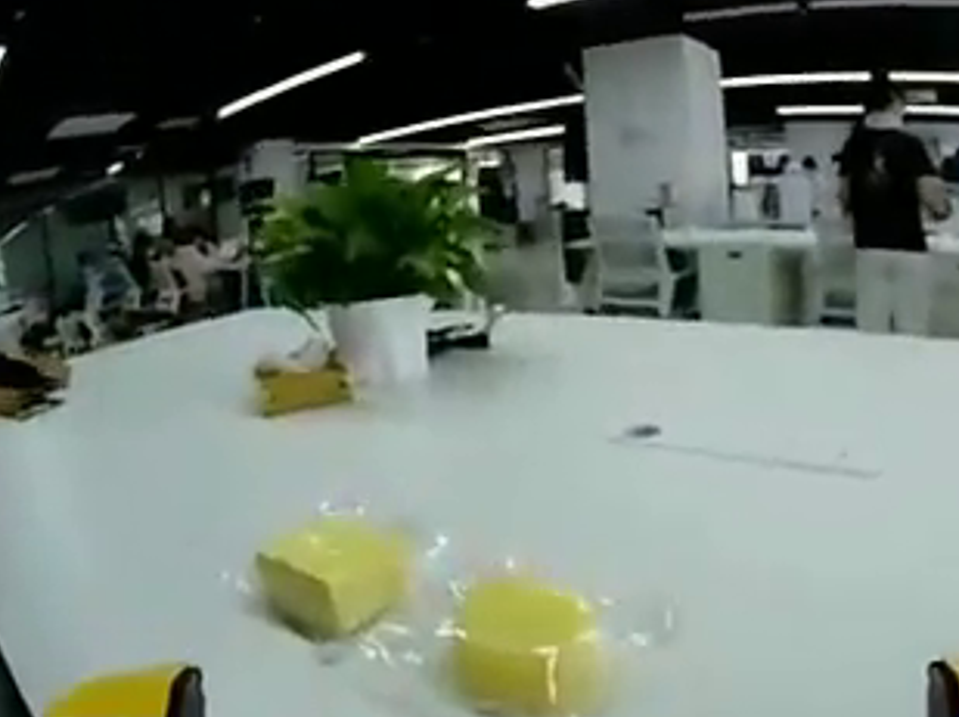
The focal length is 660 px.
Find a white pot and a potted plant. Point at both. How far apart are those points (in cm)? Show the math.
White pot: at (383, 333), depth ≈ 90.0 cm
Potted plant: at (377, 243), depth ≈ 86.0 cm
Gap across the image ≈ 12.1 cm
Depth gap = 90.0 − 86.0 = 4.0 cm
Distance = √(gap across the image² + depth gap²) = √(12.1² + 4.0²) = 12.7 cm
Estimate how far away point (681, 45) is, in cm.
519.6
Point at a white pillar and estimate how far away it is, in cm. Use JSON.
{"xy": [653, 88], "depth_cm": 538.0}
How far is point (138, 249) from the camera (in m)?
4.96
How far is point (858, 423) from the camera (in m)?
0.66
